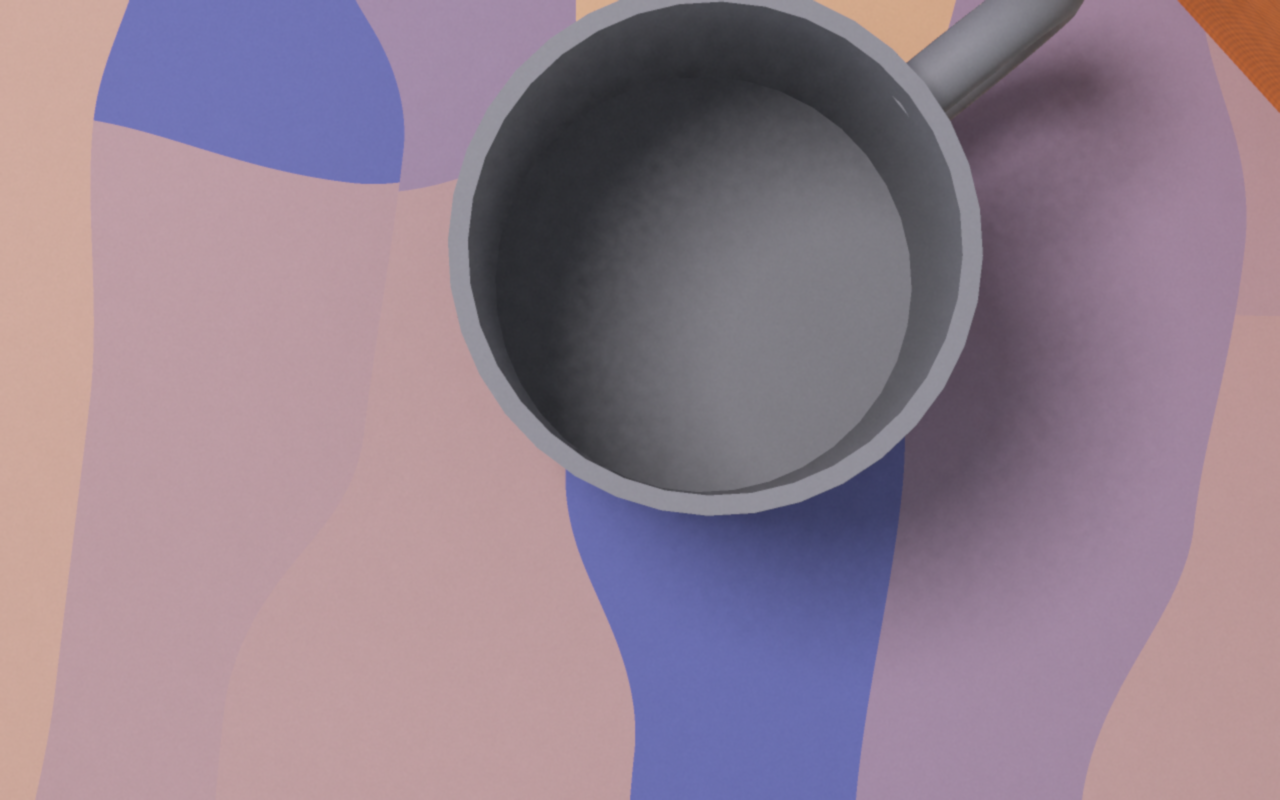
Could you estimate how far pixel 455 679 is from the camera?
46.0cm

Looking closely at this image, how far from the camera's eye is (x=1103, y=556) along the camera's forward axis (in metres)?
0.460

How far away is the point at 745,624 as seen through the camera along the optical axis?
460 millimetres

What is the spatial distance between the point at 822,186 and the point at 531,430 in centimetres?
9.9

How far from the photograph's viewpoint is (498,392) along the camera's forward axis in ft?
1.260

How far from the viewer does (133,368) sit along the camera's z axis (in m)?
0.461

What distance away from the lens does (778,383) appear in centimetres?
45.7

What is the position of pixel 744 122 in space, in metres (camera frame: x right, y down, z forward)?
(0.019, -0.050, 0.458)

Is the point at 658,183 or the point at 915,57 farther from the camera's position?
the point at 658,183

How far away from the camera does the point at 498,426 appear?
46.1 centimetres

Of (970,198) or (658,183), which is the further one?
(658,183)

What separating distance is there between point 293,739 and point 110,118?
0.117 m

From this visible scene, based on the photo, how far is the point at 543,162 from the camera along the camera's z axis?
458 mm

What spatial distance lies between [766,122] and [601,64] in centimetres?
5.0

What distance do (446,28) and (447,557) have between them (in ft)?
0.314

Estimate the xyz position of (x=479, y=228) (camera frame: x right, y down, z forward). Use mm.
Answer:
(-25, -27, 406)
